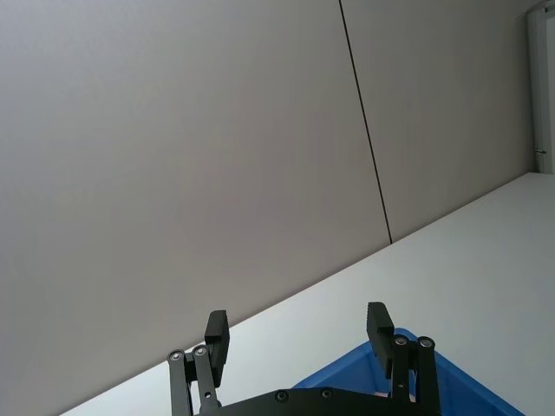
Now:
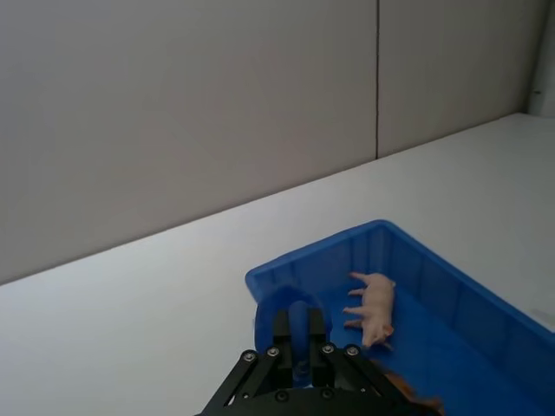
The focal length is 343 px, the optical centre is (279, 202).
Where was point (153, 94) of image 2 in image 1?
[162, 222]
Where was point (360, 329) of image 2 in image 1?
out of view
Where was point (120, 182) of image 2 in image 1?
[137, 309]
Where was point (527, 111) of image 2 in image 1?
[538, 170]
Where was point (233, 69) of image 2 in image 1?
[234, 187]
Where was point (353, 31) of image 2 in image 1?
[343, 132]
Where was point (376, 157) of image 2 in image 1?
[391, 241]
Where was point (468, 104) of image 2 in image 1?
[474, 174]
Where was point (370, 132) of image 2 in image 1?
[379, 218]
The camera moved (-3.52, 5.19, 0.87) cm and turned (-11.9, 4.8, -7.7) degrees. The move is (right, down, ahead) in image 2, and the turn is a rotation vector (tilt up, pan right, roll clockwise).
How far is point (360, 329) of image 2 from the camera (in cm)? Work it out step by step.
In image 1: out of view, so can't triangulate
Depth by eye ≈ 34.7 cm
